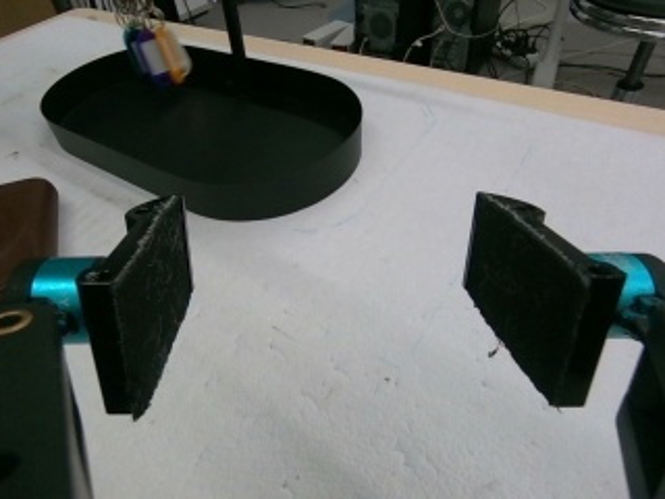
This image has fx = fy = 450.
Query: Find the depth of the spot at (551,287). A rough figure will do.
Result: 8 cm
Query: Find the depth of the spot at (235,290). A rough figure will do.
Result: 25 cm
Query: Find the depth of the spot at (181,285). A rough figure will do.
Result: 10 cm
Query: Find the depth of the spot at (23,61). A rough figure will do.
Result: 51 cm
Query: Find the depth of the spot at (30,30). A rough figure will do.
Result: 60 cm
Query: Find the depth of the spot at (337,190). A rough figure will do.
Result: 30 cm
